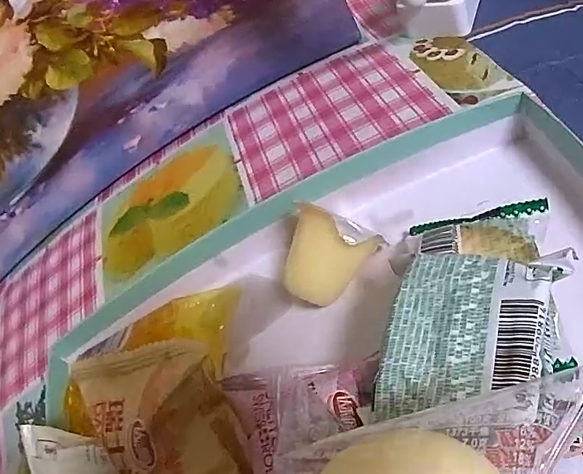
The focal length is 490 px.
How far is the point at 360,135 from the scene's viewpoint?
285mm

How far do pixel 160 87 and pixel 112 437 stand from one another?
0.895ft

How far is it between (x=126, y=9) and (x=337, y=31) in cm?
15.6

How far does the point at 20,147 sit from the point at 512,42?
369 millimetres

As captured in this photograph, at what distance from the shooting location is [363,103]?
0.30m

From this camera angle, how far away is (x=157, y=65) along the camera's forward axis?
341 mm

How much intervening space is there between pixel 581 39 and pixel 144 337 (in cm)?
32.1

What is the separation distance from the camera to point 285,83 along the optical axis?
357 millimetres

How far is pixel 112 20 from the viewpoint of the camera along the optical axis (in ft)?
1.04

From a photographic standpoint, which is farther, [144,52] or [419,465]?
[144,52]

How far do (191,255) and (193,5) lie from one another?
196mm

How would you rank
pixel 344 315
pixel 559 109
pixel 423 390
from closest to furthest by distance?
pixel 423 390, pixel 344 315, pixel 559 109

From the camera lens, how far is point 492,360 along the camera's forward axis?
125 mm

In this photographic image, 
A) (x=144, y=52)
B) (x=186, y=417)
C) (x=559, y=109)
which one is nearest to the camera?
(x=186, y=417)

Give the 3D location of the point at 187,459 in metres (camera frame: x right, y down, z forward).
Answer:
(-0.039, 0.074, 0.155)

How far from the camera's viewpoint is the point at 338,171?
23.4 cm

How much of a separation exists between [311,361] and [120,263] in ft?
0.57

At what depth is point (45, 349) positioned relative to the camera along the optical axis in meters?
0.31

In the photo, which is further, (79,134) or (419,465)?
(79,134)

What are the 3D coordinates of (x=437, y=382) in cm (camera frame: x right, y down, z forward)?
(4.2, 4.2, 13.1)

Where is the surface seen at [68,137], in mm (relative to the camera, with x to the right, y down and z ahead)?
(-179, -89, 356)

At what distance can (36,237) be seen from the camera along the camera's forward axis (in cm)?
39.1
